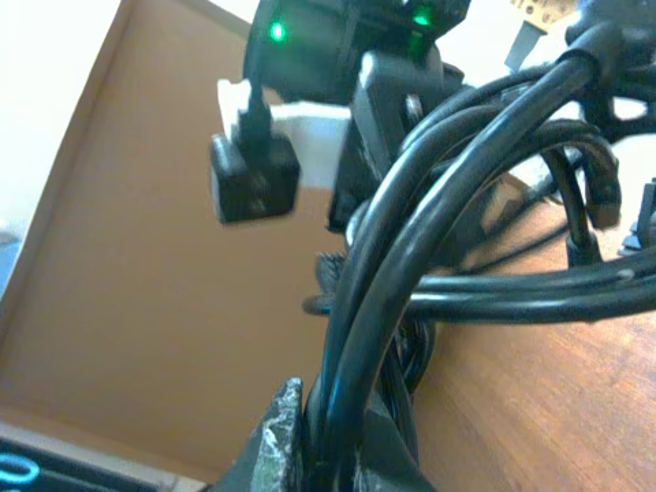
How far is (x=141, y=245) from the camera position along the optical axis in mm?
815

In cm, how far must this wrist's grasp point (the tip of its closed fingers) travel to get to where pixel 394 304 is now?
3.6

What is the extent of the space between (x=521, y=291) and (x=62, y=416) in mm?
1015

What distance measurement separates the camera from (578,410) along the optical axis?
0.532m

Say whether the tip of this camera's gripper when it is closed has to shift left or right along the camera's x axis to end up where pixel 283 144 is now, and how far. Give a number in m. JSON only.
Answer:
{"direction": "left", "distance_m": 0.023}

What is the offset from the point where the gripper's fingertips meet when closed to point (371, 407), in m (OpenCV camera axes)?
(0.007, -0.005, -0.017)

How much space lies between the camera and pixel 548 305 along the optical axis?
0.249 ft

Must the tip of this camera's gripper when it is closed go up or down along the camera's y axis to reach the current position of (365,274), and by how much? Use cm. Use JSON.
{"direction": "up", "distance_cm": 2.9}

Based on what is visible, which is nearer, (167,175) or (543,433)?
(543,433)

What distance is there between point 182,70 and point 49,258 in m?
0.409

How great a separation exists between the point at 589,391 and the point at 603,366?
0.113 feet

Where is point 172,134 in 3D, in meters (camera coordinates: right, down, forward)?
(-0.270, -0.194, 0.778)

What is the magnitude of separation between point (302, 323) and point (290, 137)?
2.329 ft

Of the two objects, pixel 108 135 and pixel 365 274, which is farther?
pixel 108 135

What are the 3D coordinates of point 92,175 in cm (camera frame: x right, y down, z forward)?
(-40.7, -12.2, 77.1)

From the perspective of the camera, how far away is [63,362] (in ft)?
2.768

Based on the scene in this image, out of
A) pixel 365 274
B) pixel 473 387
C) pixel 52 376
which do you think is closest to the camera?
pixel 365 274

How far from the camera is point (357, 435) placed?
2.81 inches

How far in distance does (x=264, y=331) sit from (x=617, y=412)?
0.609 meters

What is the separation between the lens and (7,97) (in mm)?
1846

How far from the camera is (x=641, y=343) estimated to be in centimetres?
49.2

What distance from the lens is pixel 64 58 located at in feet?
6.029

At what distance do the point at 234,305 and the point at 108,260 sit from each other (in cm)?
24.1

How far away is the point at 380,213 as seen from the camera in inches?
2.95

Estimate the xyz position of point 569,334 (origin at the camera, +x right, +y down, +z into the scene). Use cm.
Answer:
(33.1, 12.1, 59.7)

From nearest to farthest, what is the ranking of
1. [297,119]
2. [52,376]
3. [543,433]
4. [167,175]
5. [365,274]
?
[365,274] < [297,119] < [543,433] < [167,175] < [52,376]

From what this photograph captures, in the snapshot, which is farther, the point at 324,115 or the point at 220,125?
the point at 220,125
